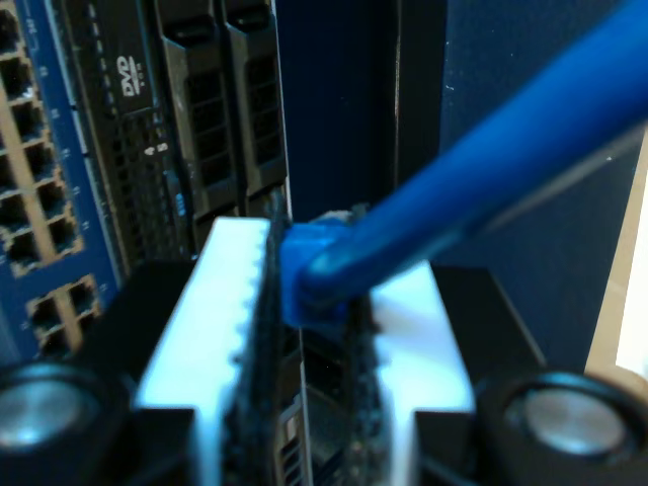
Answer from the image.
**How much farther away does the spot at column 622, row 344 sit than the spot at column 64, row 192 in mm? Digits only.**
108

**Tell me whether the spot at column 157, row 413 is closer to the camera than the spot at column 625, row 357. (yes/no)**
yes

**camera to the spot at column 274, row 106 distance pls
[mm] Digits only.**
265

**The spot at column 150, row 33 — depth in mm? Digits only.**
224

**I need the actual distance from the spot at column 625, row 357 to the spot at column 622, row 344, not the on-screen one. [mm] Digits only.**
7

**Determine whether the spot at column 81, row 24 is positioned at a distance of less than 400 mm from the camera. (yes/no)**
yes

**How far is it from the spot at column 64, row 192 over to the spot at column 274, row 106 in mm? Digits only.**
94

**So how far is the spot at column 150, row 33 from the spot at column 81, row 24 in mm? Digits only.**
24

